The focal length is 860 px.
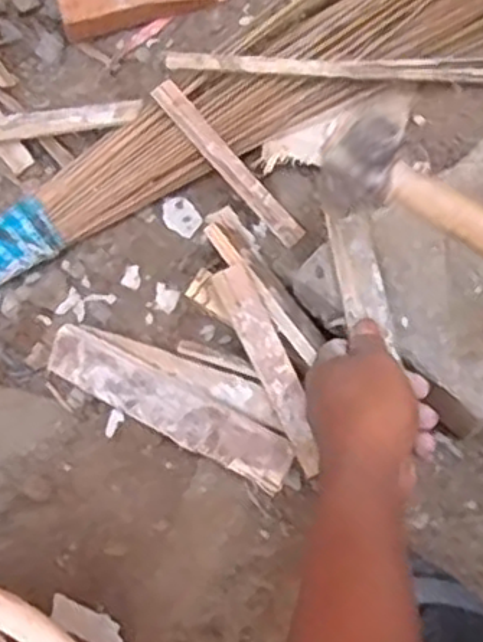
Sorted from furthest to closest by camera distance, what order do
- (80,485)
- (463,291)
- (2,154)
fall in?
(2,154)
(80,485)
(463,291)

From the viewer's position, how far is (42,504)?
2.123 feet

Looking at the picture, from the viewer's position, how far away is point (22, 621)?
0.42m

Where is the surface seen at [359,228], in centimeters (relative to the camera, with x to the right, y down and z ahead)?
(8.4, -6.6, 60.6)

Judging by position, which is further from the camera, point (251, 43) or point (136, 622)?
point (251, 43)

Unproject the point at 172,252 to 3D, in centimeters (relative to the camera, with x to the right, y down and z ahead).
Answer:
(-5.6, -5.6, 70.3)

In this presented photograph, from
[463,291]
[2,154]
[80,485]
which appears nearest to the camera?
[463,291]

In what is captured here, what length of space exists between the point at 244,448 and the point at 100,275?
0.20 metres

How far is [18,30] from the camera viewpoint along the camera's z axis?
769 mm

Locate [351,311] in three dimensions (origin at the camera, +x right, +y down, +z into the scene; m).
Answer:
(0.073, -0.006, 0.574)

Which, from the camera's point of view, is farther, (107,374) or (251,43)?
(251,43)

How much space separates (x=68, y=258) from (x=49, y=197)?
2.33 inches

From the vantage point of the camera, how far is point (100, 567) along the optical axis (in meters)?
0.64

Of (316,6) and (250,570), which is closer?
(250,570)

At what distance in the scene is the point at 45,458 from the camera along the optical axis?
0.66m

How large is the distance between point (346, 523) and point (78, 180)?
15.24 inches

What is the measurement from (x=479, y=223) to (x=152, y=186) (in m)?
0.31

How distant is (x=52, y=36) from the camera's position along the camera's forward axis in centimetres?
76.5

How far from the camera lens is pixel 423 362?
0.58 meters

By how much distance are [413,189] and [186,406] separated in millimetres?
246

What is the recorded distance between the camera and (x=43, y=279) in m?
0.71

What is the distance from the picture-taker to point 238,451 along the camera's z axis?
2.046 feet

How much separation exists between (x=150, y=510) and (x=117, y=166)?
0.27 m
